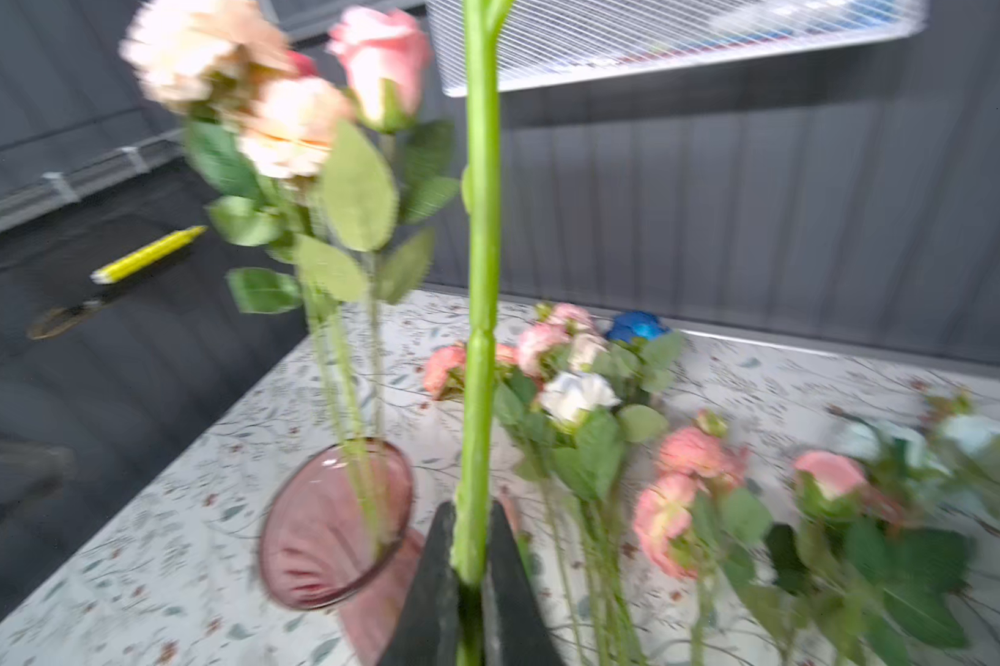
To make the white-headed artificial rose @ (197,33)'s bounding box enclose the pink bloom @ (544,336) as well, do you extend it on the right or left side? right
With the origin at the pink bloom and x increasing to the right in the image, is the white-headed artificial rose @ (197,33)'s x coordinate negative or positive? negative
